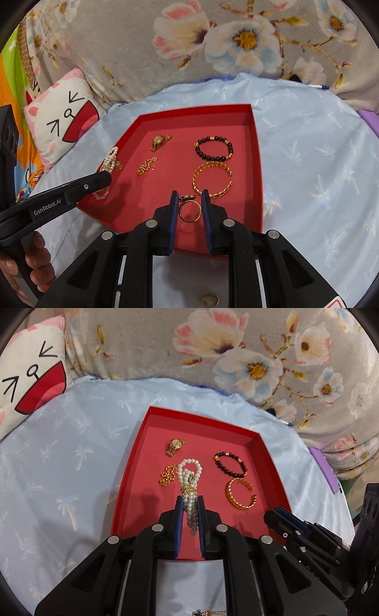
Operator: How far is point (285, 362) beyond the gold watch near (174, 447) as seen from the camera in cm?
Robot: Estimated 4.9 cm.
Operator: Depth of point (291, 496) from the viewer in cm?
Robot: Depth: 27.2 cm.
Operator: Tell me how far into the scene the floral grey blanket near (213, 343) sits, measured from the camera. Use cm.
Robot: Approximately 29.4 cm.
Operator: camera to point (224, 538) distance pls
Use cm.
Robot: Looks like 6.8 cm.
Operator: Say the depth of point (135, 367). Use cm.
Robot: Approximately 35.2 cm.
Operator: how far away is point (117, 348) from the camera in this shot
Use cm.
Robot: 28.5 cm or so.
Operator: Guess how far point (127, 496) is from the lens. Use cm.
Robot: 16.5 cm from the camera.
